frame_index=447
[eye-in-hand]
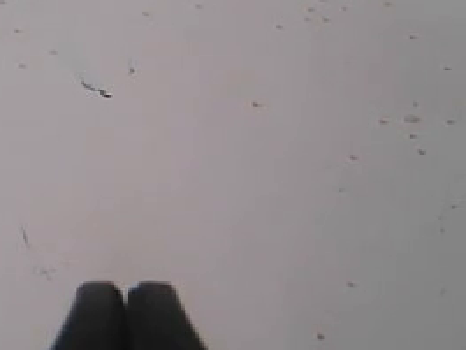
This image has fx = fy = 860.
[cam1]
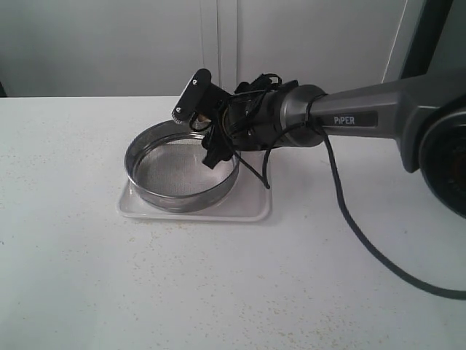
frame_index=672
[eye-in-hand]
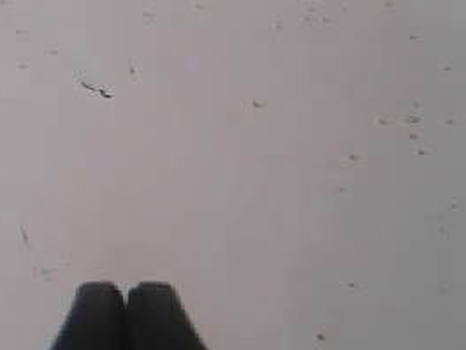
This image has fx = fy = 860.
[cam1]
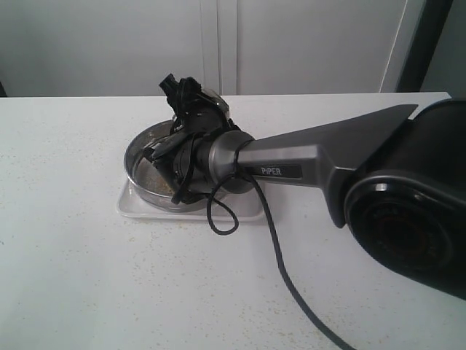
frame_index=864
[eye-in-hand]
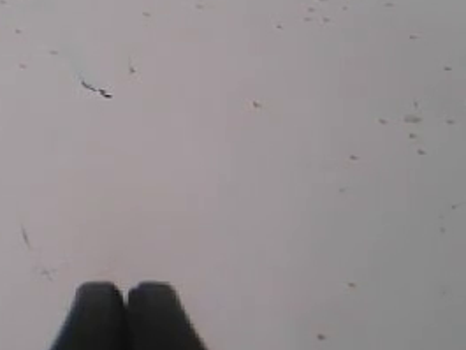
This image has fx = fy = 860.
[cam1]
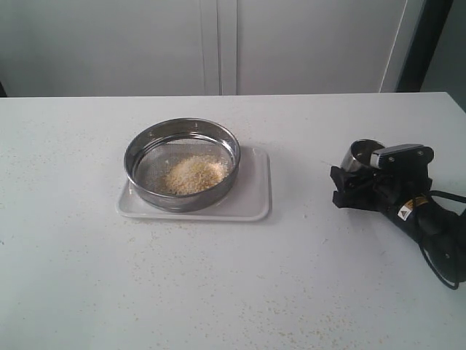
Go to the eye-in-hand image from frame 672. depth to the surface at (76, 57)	32.8cm
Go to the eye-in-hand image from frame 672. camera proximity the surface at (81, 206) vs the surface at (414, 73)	the surface at (81, 206)
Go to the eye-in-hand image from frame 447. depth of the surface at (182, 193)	28.7cm
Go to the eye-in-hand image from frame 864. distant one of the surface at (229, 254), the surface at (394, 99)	the surface at (394, 99)
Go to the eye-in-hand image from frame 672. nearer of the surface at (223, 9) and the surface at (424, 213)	the surface at (424, 213)
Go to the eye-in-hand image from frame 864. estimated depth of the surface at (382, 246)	27.8cm
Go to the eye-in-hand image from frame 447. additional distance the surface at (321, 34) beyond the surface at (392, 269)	6.7cm
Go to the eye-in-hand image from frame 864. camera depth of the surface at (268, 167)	29.6cm
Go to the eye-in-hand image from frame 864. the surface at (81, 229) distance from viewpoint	27.6cm
